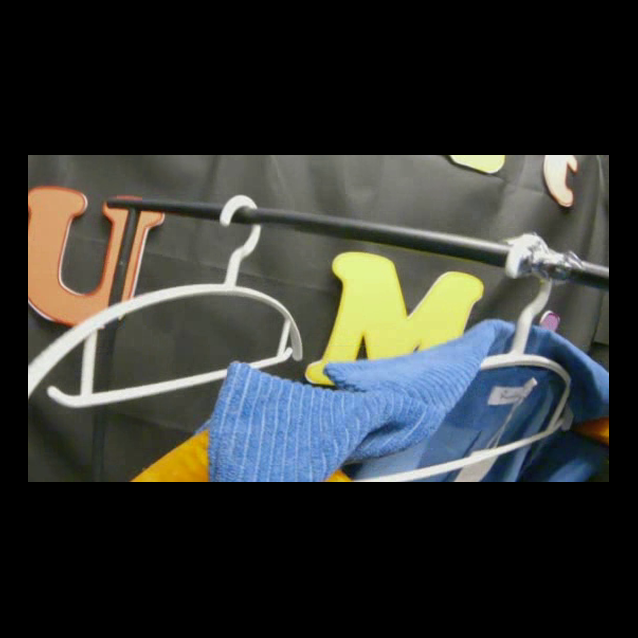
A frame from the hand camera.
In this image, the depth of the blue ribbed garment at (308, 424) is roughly 0.105 meters.
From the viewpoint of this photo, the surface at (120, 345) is 0.519 meters away.
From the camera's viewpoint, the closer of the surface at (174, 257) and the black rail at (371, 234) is the black rail at (371, 234).
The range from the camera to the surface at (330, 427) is 0.106 meters.
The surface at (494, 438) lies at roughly 0.220 meters from the camera.
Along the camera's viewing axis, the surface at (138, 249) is 0.499 meters out.
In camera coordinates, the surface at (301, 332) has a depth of 0.590 meters.
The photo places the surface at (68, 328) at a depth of 0.490 meters.
